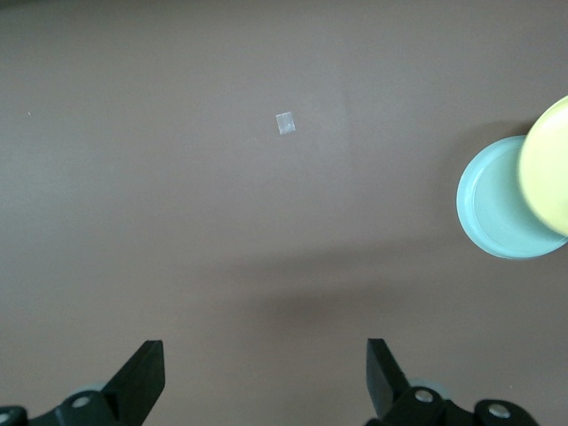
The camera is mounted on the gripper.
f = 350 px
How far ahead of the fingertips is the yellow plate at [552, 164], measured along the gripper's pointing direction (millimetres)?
237
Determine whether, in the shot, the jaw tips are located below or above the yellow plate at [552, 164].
below
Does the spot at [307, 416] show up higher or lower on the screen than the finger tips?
lower
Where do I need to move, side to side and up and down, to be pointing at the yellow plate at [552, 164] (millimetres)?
right: 314, up: 102
